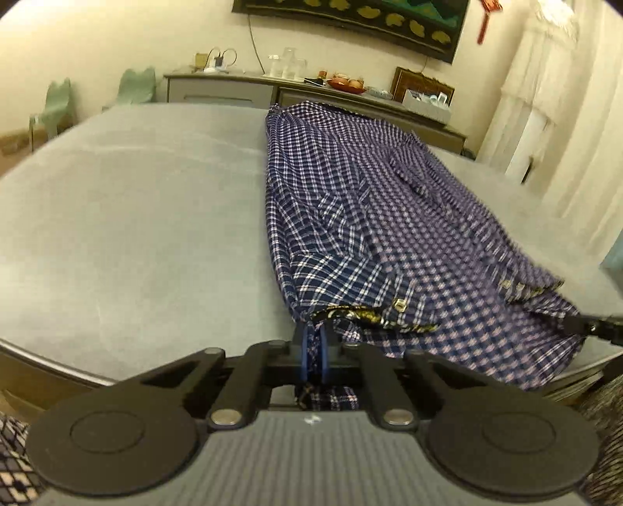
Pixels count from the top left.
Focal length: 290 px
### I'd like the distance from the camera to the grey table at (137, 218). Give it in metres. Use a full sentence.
Looking through the camera, the grey table at (137, 218) is about 0.23 m away.

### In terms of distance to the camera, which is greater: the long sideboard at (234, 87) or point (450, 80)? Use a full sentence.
Measured from the camera, the farther of the long sideboard at (234, 87) and point (450, 80) is point (450, 80).

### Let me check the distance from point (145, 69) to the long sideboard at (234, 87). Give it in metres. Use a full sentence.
The straight-line distance between point (145, 69) and the long sideboard at (234, 87) is 0.76 m.

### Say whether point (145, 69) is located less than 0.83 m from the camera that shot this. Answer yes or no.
no

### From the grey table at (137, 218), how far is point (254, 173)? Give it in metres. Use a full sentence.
The vector from the grey table at (137, 218) to point (254, 173) has a length of 0.15 m.

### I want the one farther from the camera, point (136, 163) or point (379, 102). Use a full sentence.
Checking point (136, 163) against point (379, 102), the farther from the camera turns out to be point (379, 102).

